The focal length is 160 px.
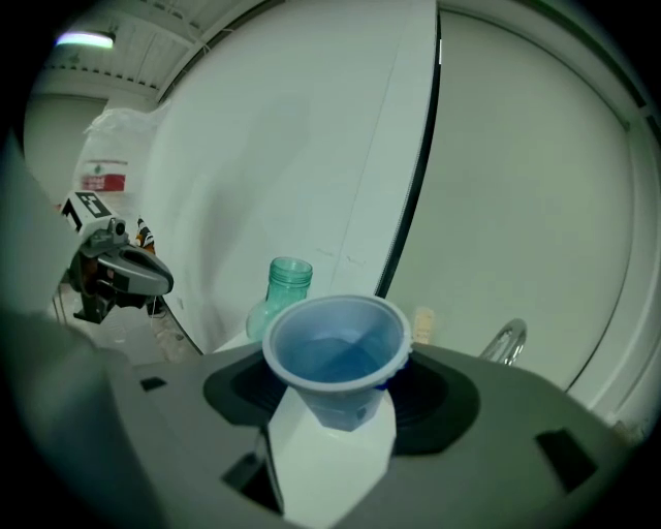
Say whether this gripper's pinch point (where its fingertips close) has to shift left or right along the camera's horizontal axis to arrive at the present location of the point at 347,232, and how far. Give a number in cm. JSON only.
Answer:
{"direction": "right", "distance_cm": 3.4}

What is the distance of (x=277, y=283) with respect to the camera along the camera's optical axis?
216 mm

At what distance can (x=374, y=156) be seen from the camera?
0.880ft

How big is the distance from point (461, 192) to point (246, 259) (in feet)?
1.974

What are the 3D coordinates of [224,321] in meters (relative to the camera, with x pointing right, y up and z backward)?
(-0.472, -0.255, -0.566)

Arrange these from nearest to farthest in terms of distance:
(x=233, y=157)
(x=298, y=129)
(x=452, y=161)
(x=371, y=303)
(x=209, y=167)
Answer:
(x=371, y=303) < (x=452, y=161) < (x=298, y=129) < (x=233, y=157) < (x=209, y=167)

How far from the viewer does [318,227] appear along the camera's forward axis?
339 mm

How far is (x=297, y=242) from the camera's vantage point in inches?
14.31

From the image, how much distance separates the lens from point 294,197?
0.347 meters

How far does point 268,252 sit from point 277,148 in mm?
282

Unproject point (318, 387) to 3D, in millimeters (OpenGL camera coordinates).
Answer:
(-6, -46, -48)

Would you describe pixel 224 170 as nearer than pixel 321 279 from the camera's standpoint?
No

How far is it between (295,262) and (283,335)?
163 millimetres

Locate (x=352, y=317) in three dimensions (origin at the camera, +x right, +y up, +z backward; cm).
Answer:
(1.2, -3.6, -9.8)

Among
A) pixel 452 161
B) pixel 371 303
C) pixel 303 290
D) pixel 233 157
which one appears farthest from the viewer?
pixel 233 157

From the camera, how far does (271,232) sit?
389 mm

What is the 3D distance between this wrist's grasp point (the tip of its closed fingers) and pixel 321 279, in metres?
0.253

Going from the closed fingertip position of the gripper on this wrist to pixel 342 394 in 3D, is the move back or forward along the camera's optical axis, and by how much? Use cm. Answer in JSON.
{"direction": "back", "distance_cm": 5.7}

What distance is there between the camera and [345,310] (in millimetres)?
99

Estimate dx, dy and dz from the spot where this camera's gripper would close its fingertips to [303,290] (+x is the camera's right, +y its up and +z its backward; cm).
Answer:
(-3.9, 1.1, -12.0)

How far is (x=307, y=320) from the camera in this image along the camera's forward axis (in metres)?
0.098

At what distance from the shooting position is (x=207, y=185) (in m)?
0.475

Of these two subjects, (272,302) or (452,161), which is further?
(452,161)

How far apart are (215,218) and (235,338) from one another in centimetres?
43.1

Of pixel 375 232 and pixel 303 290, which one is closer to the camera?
pixel 303 290

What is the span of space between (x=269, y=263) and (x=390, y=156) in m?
0.387

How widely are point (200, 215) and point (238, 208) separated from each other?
0.274 m
